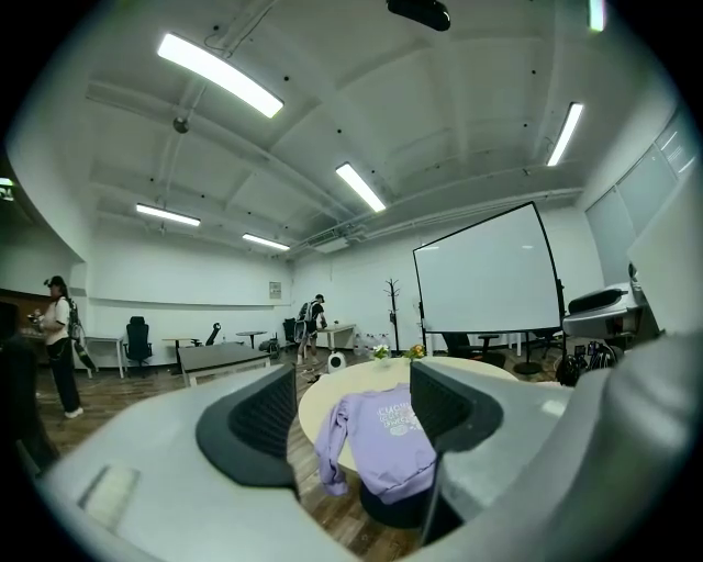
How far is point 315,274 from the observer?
5.136m

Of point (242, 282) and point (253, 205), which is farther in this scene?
point (242, 282)

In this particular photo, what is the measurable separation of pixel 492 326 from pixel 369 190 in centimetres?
222.6

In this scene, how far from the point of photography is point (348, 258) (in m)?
4.539

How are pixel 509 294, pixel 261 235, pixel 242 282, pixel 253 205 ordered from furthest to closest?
pixel 242 282 > pixel 261 235 > pixel 253 205 > pixel 509 294

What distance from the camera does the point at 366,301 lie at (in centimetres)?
406.1

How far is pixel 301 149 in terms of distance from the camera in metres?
2.127

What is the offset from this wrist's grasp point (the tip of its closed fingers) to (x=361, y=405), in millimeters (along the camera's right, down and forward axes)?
(23, 416, 446)

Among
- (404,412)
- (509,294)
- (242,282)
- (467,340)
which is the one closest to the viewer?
(404,412)

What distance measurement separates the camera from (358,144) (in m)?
2.188

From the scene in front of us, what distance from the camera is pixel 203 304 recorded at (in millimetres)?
3255

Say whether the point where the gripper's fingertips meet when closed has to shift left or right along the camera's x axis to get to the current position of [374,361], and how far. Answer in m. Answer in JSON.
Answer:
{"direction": "right", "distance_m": 0.139}

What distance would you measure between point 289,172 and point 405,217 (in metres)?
2.632

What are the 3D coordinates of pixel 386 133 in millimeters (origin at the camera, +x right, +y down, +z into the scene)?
(496, -2334, 2016)

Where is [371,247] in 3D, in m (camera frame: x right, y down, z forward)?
(0.460, -0.944, 4.193)

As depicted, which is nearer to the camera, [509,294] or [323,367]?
[509,294]

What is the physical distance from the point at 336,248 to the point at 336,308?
5.476 feet

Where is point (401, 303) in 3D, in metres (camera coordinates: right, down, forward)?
(1.046, 0.428, 3.565)

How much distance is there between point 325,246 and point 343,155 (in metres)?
2.325

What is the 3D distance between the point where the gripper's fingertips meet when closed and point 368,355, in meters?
3.860

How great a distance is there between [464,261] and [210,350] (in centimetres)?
278.1

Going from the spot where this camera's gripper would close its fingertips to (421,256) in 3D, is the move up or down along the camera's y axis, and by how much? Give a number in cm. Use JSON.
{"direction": "up", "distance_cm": 34.4}

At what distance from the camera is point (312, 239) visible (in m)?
4.134

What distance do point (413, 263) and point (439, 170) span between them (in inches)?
81.68

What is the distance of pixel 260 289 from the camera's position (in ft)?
15.372

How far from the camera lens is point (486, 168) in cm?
251.8

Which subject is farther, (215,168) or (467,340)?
(215,168)
